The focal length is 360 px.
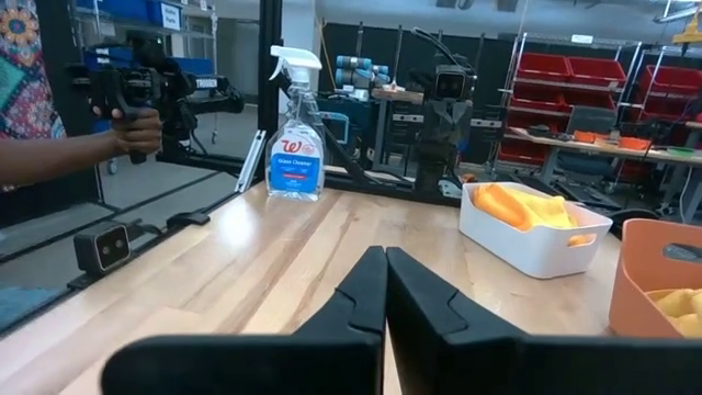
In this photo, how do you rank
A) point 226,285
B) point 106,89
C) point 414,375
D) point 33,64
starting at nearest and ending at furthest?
point 414,375 → point 226,285 → point 106,89 → point 33,64

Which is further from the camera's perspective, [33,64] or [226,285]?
[33,64]

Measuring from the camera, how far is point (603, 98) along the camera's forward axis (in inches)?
136.64

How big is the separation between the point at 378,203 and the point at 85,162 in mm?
539

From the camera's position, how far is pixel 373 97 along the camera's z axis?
8.746ft

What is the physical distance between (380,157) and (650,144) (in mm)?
2000

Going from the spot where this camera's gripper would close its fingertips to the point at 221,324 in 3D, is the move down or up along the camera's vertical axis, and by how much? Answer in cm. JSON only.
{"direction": "down", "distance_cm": 10.2}

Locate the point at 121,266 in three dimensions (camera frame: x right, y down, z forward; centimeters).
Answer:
(-27.3, 7.8, 41.6)

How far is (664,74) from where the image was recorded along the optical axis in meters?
3.363

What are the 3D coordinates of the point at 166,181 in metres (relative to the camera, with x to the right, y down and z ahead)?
(-1.660, -0.158, 3.155)

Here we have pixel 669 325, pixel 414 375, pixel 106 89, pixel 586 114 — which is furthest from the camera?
pixel 586 114

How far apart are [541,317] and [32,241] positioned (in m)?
2.581

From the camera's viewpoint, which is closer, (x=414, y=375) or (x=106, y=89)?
(x=414, y=375)

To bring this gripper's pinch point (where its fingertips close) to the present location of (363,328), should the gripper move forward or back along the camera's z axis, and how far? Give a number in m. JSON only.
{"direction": "back", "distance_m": 0.049}

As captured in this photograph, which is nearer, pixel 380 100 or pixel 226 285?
pixel 226 285

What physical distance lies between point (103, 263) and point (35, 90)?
7.573 ft

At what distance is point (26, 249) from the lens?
1820 mm

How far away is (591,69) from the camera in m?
3.434

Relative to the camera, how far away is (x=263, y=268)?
0.444 meters

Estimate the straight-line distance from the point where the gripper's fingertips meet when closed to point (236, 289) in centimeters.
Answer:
33.3

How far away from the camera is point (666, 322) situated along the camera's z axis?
0.978 feet

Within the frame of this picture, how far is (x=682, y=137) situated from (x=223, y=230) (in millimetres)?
4232

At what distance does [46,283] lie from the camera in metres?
1.655

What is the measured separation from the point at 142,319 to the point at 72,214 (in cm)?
261.7

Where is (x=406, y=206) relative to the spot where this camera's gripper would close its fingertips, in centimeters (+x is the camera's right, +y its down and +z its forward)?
(9.6, -0.4, 60.0)

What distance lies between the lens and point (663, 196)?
10.981 feet

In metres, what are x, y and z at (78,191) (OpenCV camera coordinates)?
(-1.932, -0.056, 2.483)
